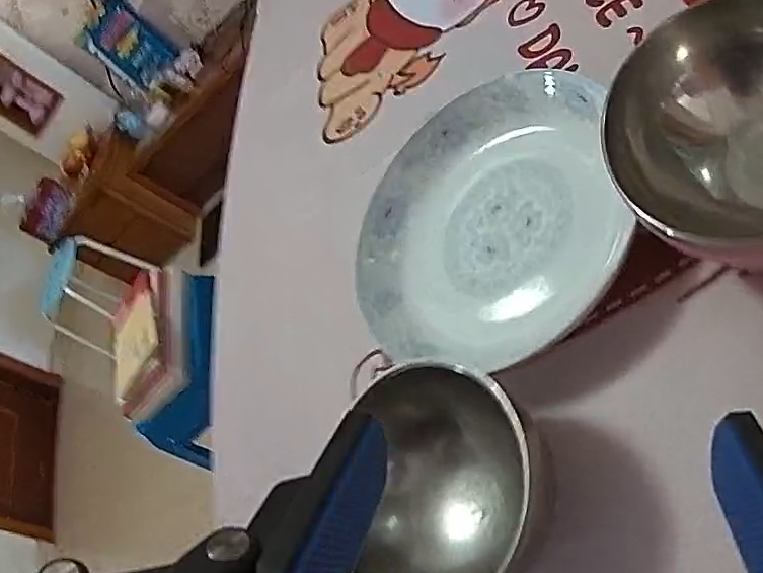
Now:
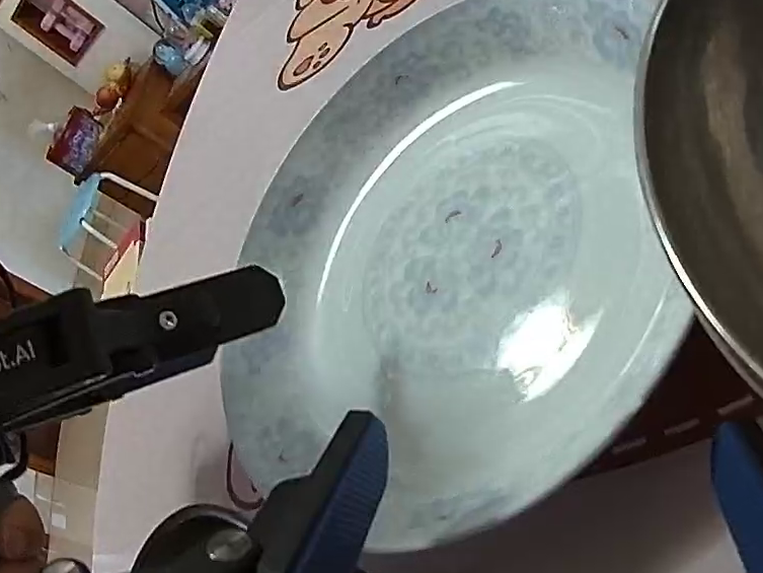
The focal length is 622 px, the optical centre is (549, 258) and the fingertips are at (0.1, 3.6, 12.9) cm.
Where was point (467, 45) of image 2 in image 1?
[488, 109]
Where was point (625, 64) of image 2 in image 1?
[585, 115]
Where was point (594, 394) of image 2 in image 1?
[593, 277]
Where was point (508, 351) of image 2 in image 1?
[543, 272]
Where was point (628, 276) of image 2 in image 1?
[604, 220]
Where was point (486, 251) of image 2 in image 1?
[521, 224]
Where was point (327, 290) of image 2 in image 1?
[420, 263]
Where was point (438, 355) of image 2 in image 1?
[503, 282]
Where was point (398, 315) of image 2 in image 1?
[472, 268]
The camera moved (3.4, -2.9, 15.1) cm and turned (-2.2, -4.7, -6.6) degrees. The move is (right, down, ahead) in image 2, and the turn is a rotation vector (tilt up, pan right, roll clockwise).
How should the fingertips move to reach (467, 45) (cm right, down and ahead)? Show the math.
Match in image 1: (488, 109)
Lens distortion: small
Corrected for the turn = (488, 109) rotated by (2.2, 4.7, 6.6) degrees = (558, 81)
Shift in x = 558 − 467 = 91 px
Pixels from centre = 558 − 549 = 9 px
Depth = (focal length × move right − pixels from centre × move ahead) ÷ shift = (622 × 3.4 − 9 × 15.1) ÷ 91 = (2114.8 − 135.9) ÷ 91 = 1978.9 ÷ 91 = 21.7 cm
Right of the camera ≈ -3.0 cm
Down from the camera ≈ -7.8 cm
From the fingertips = (right, down, depth) − fingertips = (-3.0, -7.8, 21.7) − (0.1, 3.6, 12.9) = (-3.1, -11.4, 8.8) cm
Is that point where the fingertips would close? no
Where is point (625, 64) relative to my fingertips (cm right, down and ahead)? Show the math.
Match in image 1: (585, 115)
Lens distortion: too large to triangulate
Depth ≈ 17.4 cm
Right of the camera ≈ 2.2 cm
Down from the camera ≈ -5.7 cm
From the fingertips = (right, down, depth) − fingertips = (2.2, -5.7, 17.4) − (0.1, 3.6, 12.9) = (2.1, -9.3, 4.5) cm
Is that point where the fingertips would close? no
